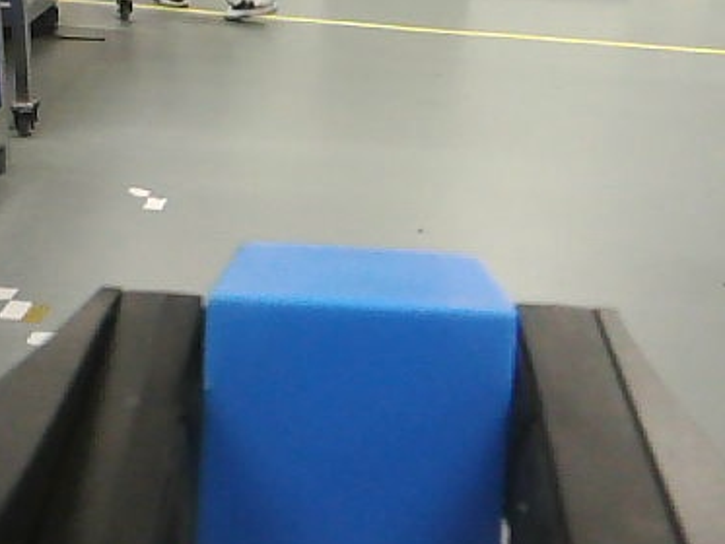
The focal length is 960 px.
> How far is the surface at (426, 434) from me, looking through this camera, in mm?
101
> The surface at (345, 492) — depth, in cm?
10.3
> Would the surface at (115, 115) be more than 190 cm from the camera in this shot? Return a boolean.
true
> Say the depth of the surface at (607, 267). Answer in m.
2.339
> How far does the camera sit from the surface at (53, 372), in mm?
92
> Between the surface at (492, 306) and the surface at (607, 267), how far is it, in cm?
231.3
